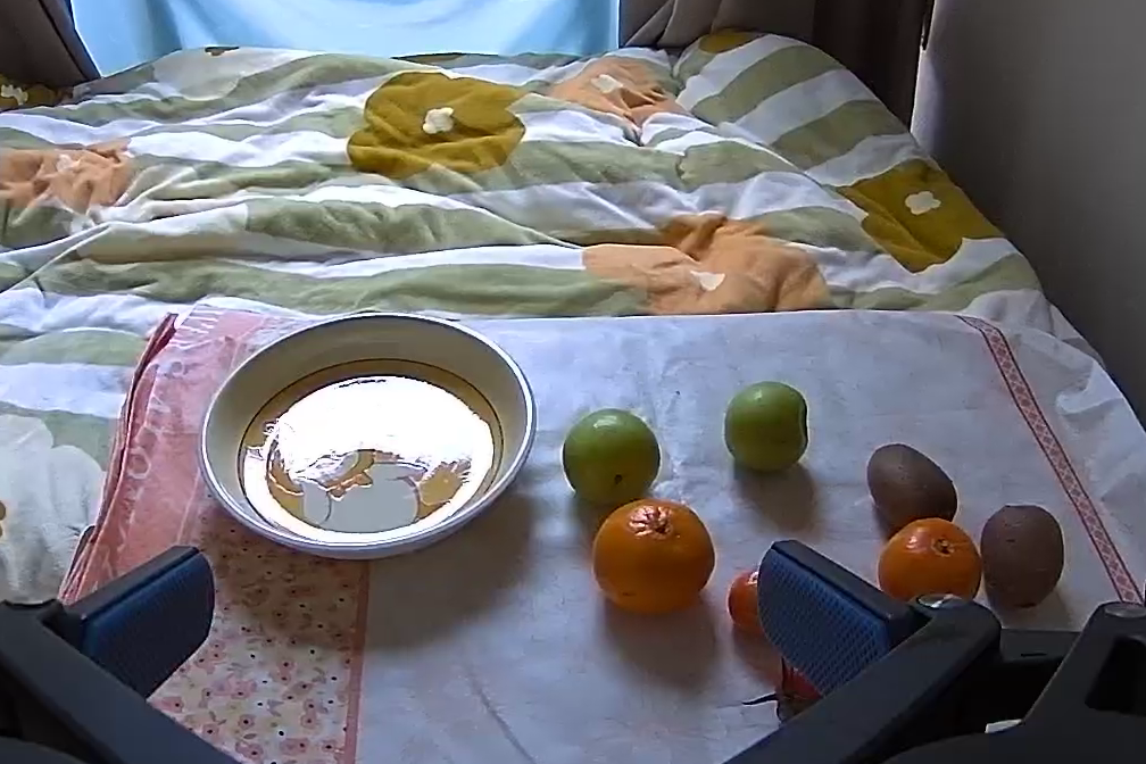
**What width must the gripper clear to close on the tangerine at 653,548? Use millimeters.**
61

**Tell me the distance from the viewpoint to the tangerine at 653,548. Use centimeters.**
40.0

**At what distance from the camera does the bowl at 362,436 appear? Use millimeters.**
518

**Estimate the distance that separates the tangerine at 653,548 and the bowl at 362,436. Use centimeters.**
20.2

